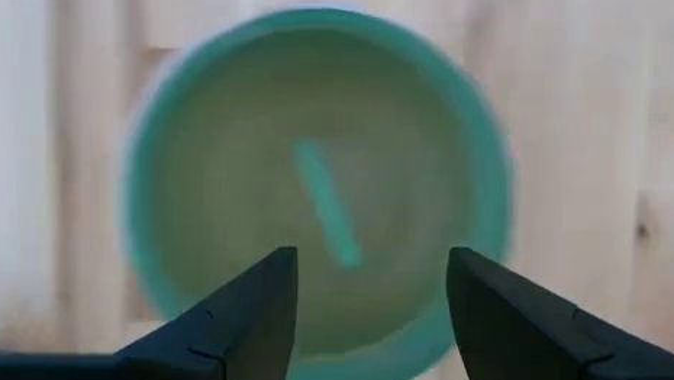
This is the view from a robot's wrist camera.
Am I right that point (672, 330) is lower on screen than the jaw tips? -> yes
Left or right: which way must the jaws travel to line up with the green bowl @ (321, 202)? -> left
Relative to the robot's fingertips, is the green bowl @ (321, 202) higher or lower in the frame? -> higher
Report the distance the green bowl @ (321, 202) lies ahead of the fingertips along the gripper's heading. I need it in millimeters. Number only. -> 165
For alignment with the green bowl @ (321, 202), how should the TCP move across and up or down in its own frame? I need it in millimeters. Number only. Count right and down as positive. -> -14, 47
